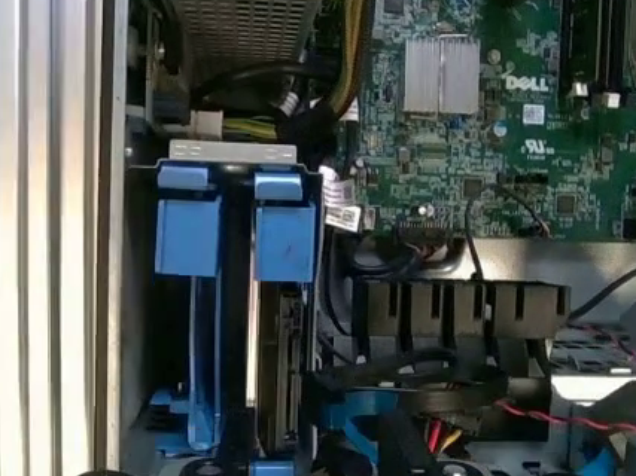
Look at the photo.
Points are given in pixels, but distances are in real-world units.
* **dist pixel (492, 82) to pixel (395, 15):** 70 mm.
* **extra camera distance pixel (73, 95) compared to pixel (203, 429):** 127 mm.
* **pixel (136, 264)/pixel (492, 82) farther from lens:** Pixel (492, 82).
* **distance pixel (73, 95) to pixel (136, 264):** 196 mm.
* **Euclidean distance pixel (5, 272) to pixel (574, 127):** 361 mm.
* **depth at pixel (5, 272):** 350 mm.
